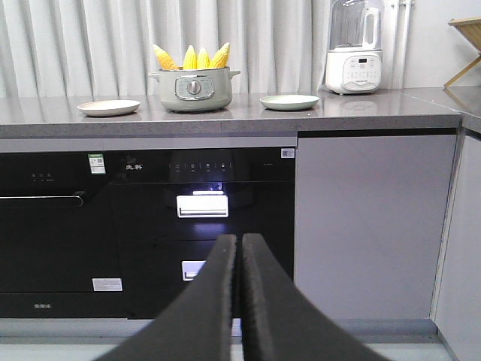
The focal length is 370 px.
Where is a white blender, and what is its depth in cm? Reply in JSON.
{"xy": [355, 54], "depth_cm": 141.1}
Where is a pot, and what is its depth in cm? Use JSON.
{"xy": [199, 89], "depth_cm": 121.6}
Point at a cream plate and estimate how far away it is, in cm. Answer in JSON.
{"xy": [274, 104], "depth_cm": 124.0}
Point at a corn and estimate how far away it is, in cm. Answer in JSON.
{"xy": [219, 60], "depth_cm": 136.3}
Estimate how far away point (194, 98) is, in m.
1.212
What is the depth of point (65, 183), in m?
1.168
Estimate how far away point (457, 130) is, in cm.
106.6
